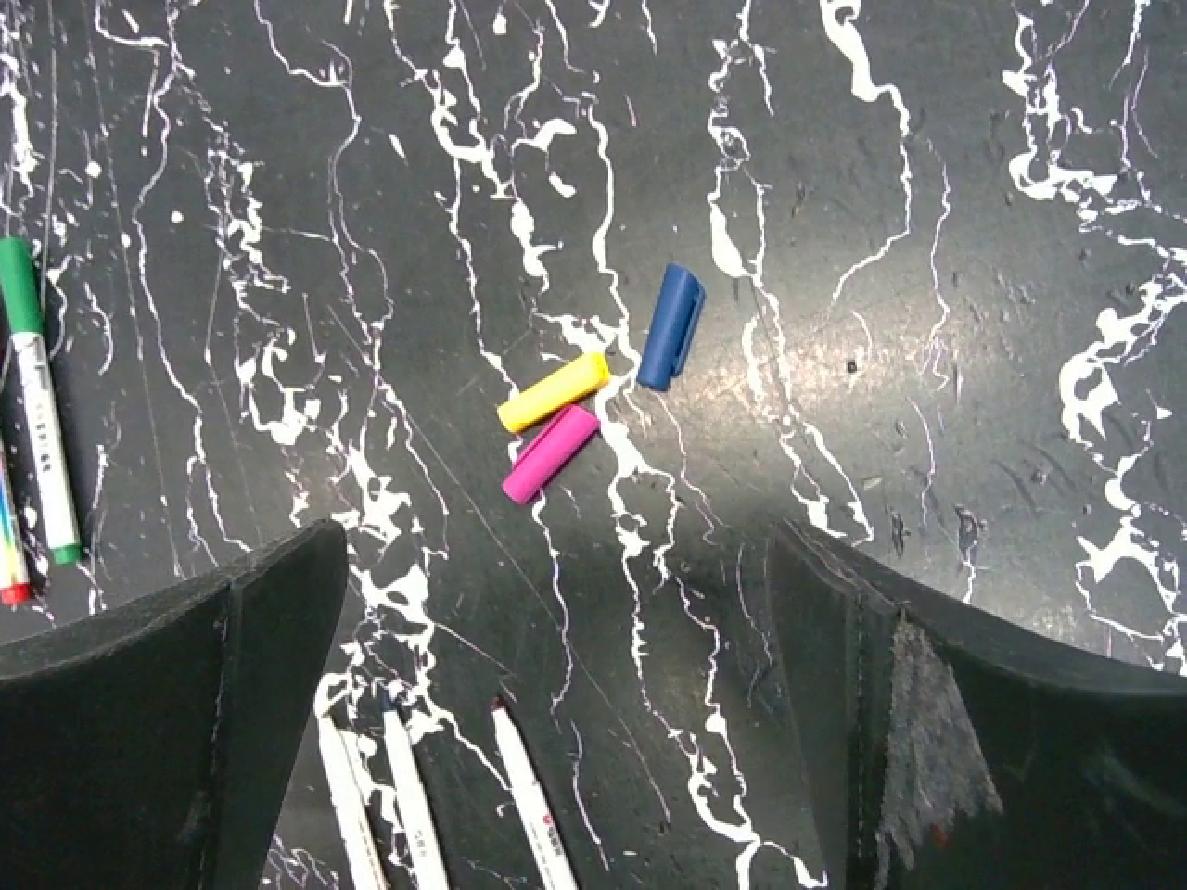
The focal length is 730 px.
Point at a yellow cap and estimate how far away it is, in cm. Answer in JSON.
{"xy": [587, 371], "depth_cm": 25.5}
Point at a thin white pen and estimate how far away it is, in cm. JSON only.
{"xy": [405, 768], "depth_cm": 27.2}
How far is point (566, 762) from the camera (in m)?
0.264
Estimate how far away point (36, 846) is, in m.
0.066
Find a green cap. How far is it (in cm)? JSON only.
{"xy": [19, 279], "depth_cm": 30.8}
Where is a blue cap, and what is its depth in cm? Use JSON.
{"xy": [681, 295], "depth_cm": 24.7}
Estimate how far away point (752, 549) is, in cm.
25.1
